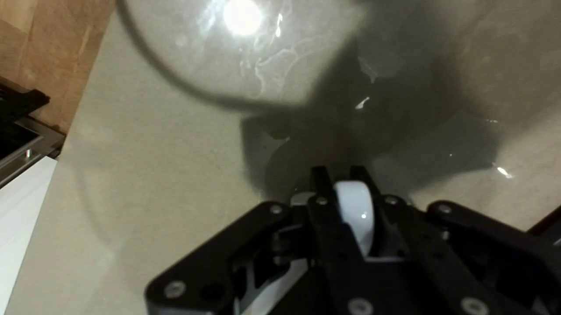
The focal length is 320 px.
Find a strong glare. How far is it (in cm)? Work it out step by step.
Location: (242, 13)
Edges: (223, 17), (262, 17)
Span in the image = 262 - 223 = 39 px
True span ≈ 1.7 cm
Distance = focal length · true span / span in the image = 320 · 1.7 / 39 = 13.9 cm
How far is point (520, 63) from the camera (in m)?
0.150
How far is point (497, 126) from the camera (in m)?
0.165
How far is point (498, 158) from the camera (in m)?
0.174
